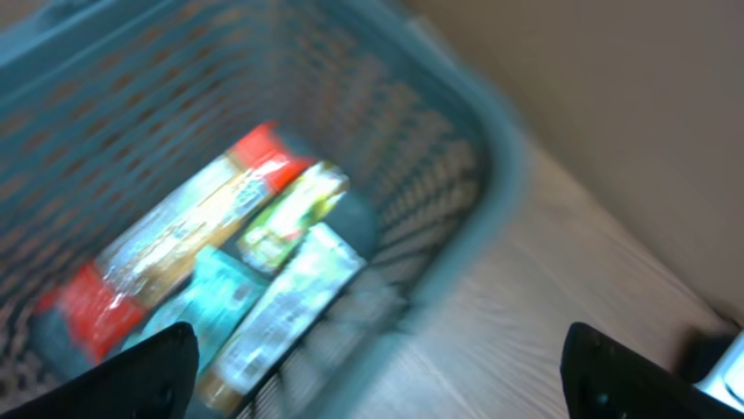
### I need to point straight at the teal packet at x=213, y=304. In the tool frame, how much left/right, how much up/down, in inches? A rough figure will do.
7 in left; 8 in down

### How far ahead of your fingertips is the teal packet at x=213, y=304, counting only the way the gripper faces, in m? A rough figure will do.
0.25 m

